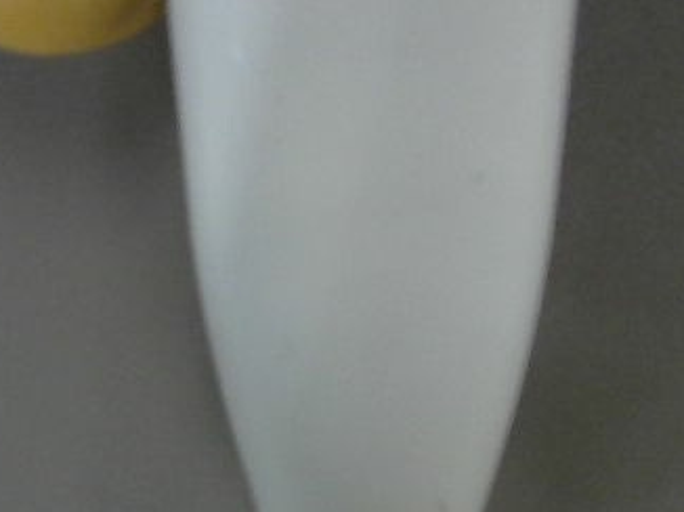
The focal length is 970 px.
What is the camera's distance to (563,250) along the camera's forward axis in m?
0.152

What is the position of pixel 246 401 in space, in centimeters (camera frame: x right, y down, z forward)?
(-1.2, 1.8, 12.0)

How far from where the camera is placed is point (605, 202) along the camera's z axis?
0.487 ft

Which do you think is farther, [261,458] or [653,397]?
[653,397]

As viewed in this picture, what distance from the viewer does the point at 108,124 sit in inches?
6.81

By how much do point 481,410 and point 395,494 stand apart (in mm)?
15

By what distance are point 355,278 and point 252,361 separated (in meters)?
0.017

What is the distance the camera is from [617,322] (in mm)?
152

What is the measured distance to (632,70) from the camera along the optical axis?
0.144 metres

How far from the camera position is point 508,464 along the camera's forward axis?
0.163m

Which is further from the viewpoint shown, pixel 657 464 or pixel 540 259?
pixel 657 464

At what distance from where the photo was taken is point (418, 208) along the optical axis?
0.113 m

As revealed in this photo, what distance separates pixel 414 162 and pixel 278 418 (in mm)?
35

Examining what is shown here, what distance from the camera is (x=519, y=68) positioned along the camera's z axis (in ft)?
0.386

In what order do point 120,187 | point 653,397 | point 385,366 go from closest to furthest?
point 385,366, point 653,397, point 120,187

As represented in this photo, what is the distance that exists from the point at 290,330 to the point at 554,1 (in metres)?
0.051

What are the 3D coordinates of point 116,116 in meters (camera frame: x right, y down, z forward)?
(-0.040, -0.025, 0.172)

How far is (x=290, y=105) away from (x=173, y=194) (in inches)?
2.56

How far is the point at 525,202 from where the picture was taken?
121 mm

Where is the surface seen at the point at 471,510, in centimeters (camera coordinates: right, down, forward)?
(1.6, 3.2, 12.1)

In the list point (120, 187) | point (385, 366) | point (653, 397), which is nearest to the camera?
point (385, 366)

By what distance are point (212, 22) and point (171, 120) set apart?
5.6 centimetres

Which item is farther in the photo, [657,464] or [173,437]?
[173,437]
